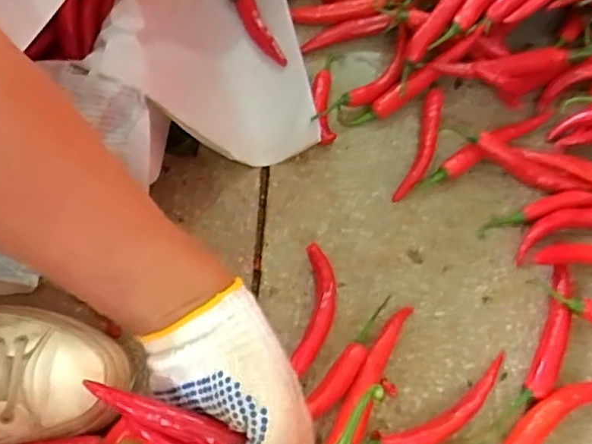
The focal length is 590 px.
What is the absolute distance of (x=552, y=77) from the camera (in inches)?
24.81

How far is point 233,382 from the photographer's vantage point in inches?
12.46

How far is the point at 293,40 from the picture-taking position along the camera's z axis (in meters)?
0.64

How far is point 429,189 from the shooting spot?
1.908 feet

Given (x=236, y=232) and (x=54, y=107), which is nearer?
(x=54, y=107)

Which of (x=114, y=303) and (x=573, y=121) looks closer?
(x=114, y=303)

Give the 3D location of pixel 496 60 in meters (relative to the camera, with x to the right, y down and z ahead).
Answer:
(0.208, -0.168, 0.611)

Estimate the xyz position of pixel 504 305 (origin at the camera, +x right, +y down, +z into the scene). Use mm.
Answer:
(189, 75, 542)

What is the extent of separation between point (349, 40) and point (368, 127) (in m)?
0.12

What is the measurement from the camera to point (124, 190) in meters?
0.30

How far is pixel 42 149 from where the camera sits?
0.27 meters

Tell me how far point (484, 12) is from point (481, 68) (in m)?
0.06

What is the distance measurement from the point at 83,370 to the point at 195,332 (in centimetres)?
16.8

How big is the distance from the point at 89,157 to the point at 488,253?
0.40 meters

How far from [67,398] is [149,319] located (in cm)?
15.7

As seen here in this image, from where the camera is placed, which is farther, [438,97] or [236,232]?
[438,97]

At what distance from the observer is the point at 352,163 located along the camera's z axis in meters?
0.59

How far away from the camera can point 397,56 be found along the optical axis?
634 millimetres

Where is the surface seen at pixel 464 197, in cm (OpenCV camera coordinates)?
(16.5, -2.4, 58.2)

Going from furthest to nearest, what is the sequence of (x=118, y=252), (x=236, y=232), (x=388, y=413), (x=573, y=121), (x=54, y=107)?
1. (x=573, y=121)
2. (x=236, y=232)
3. (x=388, y=413)
4. (x=118, y=252)
5. (x=54, y=107)

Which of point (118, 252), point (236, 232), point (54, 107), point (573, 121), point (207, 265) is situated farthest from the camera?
point (573, 121)

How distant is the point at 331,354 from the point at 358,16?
0.37 meters

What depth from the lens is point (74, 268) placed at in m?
0.30
